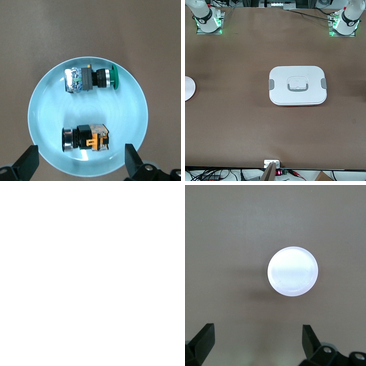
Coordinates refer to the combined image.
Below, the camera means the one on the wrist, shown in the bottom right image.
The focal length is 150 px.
The gripper's remaining advance to be level with the pink plate @ (292,271) is 40.3 cm.
The lateral move that lines the hand up with the pink plate @ (292,271) is 10.1 cm right.
